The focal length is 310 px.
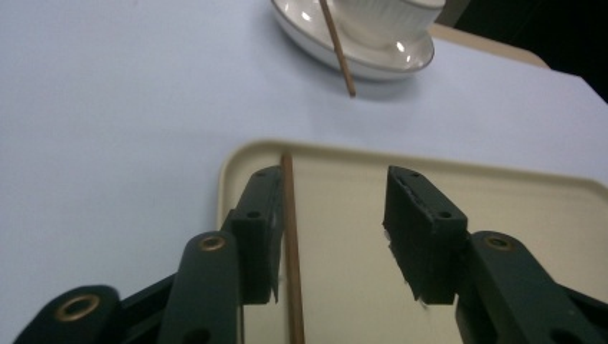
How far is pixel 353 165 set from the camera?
22.5cm

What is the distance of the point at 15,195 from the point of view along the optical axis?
0.15 m

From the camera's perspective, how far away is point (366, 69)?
10.81 inches

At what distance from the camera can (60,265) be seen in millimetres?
138

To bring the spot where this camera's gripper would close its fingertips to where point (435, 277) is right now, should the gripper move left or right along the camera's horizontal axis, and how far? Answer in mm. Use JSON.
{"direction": "right", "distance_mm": 18}

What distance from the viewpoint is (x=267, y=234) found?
0.266 feet

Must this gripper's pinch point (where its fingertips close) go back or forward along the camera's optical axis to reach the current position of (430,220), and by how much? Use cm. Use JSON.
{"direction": "back", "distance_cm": 5.2}

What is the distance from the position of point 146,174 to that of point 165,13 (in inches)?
6.62

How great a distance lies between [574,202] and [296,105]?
0.909ft

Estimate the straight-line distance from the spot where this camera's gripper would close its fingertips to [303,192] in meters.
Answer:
0.09

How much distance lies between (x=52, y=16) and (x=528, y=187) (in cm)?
41.1

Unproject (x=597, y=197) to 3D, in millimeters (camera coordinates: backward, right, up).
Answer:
(-308, 292, -25)

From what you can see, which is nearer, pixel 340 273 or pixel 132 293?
pixel 132 293

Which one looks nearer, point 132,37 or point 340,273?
point 340,273

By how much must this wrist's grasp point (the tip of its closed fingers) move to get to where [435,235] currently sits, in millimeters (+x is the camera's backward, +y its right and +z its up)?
(52, 16, -5)

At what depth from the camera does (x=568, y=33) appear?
1044 mm

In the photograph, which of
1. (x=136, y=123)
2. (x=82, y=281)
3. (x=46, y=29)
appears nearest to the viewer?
(x=82, y=281)

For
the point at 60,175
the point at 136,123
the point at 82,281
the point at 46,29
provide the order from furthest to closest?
the point at 46,29 > the point at 136,123 > the point at 60,175 > the point at 82,281

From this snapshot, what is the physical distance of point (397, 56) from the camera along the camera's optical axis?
32.7 cm

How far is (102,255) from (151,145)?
70 millimetres

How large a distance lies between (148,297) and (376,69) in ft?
0.84

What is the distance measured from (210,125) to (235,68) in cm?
7.0

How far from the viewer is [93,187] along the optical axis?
0.535ft

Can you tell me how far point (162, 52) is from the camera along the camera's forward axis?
0.24 m

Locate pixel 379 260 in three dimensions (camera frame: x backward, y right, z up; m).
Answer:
(-0.188, 0.045, -0.053)

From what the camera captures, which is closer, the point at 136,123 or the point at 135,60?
the point at 136,123

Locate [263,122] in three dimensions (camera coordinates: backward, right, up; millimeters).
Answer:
(-229, -30, 37)
